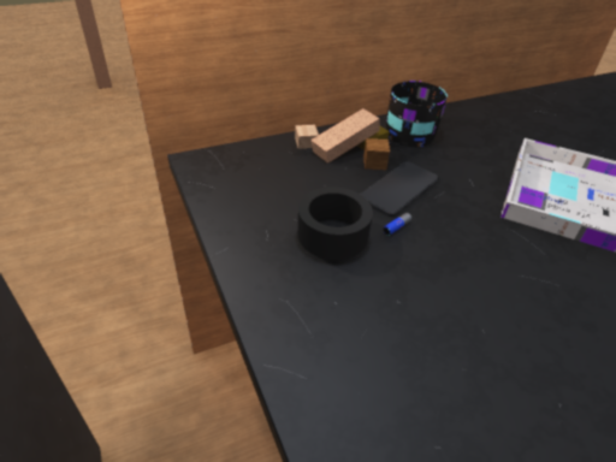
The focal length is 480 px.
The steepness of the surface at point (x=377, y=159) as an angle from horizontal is 90 degrees.
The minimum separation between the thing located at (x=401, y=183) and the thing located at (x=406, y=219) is 11 mm.
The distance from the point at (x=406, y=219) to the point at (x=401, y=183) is 98 mm.
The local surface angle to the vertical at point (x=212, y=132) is 0 degrees.
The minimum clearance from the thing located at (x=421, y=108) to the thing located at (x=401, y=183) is 62 mm.
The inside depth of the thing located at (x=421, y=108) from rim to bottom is 78 mm.
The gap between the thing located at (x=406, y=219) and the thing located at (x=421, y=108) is 212 mm.
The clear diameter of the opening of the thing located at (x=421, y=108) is 99 mm.
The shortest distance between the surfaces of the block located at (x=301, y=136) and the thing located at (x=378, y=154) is 87 mm.
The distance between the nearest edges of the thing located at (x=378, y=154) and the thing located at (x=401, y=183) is 13 mm.
